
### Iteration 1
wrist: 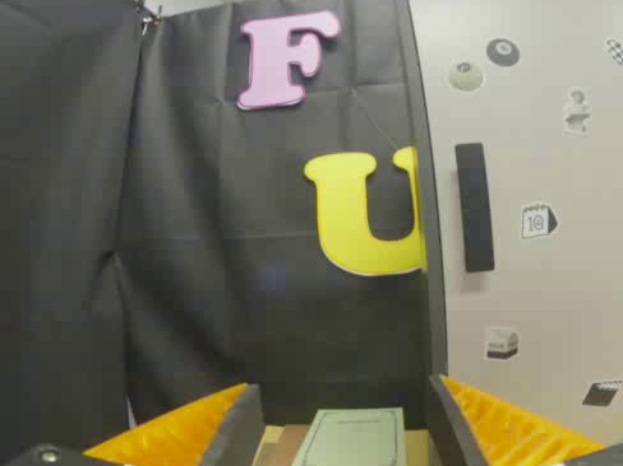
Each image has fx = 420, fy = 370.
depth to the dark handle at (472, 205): 40.0cm
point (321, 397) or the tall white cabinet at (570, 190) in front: The tall white cabinet at (570, 190)
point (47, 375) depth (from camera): 73.0cm
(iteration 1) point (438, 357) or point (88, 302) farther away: Point (88, 302)
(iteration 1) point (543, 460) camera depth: 7.5cm

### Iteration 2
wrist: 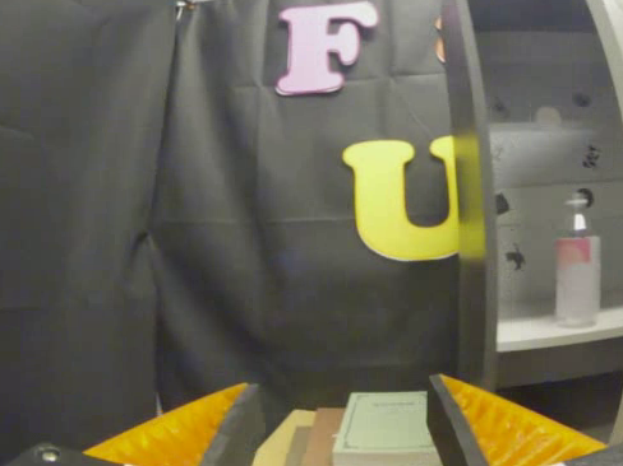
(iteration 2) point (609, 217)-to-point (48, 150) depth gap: 11.1cm
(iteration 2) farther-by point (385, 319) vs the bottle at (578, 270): 45.2cm
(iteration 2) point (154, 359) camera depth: 100.7cm
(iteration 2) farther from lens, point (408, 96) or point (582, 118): Point (408, 96)
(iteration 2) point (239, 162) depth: 107.4cm
